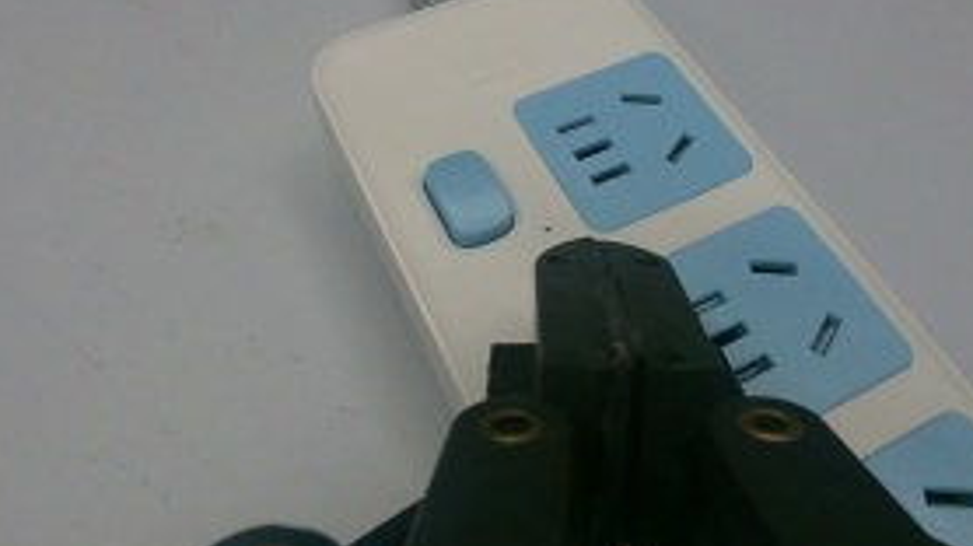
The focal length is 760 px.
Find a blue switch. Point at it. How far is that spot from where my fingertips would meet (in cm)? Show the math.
Where the fingertips would meet: pixel (590, 306), depth ≈ 11.2 cm
Blue switch: pixel (463, 183), depth ≈ 13.0 cm
Ahead = object depth − fingertip depth = 13.0 − 11.2 = 1.8 cm
Right of the fingertips ≈ -2.0 cm
Down from the fingertips ≈ -2.0 cm
Straight-line distance = √(ahead² + right² + down²) = √(1.8² + (-2.0)² + (-2.0)²) = 3.4 cm
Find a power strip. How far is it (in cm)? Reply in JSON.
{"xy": [533, 131], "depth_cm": 13.9}
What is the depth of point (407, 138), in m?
0.139
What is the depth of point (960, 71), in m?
0.191
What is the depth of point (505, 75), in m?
0.147
